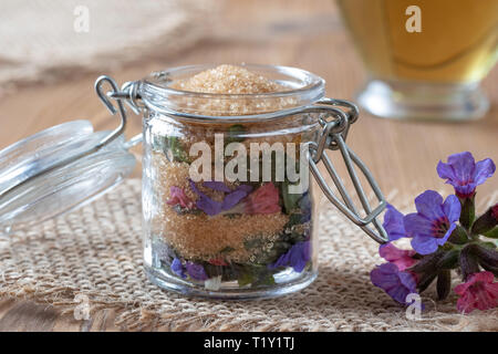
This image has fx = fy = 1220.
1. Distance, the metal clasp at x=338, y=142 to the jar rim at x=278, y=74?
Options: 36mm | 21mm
36mm
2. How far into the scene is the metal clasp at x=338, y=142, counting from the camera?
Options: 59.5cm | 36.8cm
36.8cm
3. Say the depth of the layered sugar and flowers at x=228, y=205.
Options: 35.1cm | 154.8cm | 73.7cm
35.1cm
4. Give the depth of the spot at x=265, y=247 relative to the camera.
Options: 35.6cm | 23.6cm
35.6cm
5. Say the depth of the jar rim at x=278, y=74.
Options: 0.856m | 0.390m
0.390m
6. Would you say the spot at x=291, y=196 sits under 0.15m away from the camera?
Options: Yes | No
No
